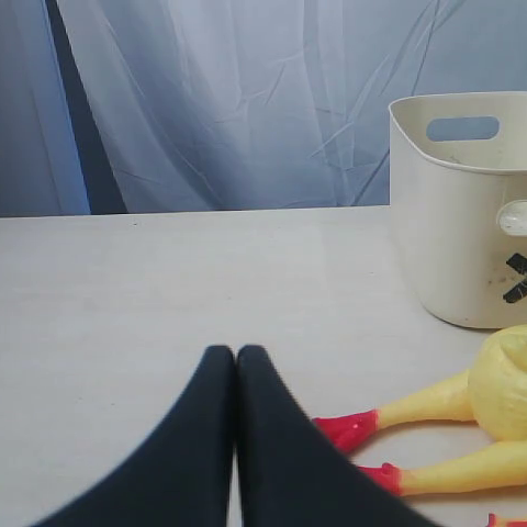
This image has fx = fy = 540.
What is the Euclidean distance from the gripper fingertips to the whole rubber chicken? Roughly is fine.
253 mm
